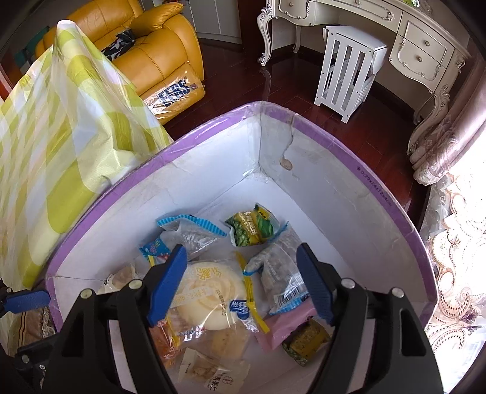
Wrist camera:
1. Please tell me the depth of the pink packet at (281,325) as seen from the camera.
about 15.6 cm
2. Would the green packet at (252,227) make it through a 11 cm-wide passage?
yes
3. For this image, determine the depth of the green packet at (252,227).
about 19.5 cm
